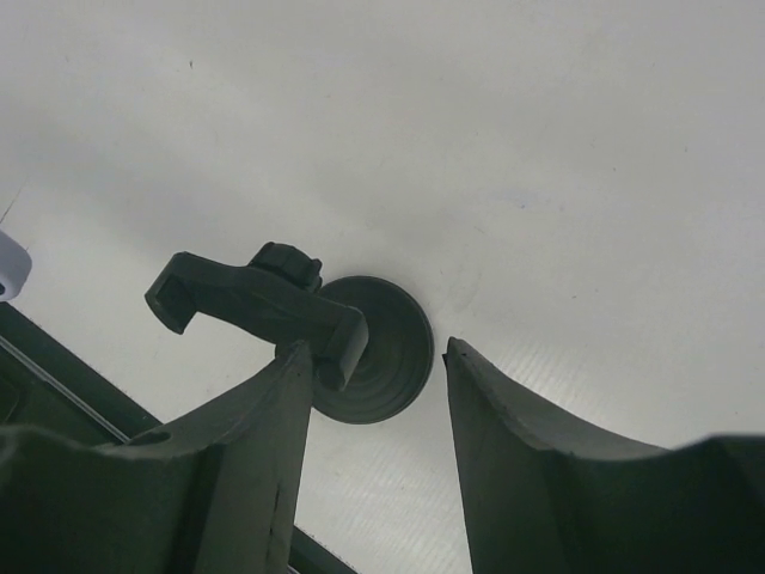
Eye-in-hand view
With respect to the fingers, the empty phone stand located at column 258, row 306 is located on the left.
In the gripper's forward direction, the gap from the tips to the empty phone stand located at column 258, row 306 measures 1.7 centimetres.
